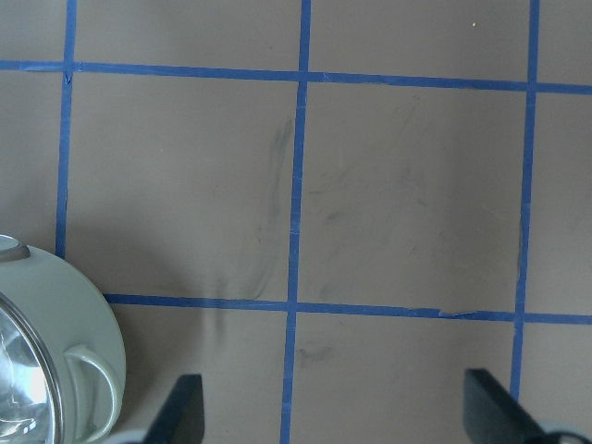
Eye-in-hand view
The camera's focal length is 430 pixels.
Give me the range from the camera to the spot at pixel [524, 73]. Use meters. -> About 0.435 m.
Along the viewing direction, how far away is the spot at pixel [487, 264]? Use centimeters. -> It's about 44.1 cm away.
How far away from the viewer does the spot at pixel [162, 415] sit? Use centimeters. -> The spot at pixel [162, 415] sits about 11.7 cm away.
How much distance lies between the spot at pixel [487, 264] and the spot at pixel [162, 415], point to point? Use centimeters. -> Roughly 39.8 cm in a straight line.
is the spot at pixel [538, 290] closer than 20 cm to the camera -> No.
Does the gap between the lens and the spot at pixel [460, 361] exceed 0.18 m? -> Yes.
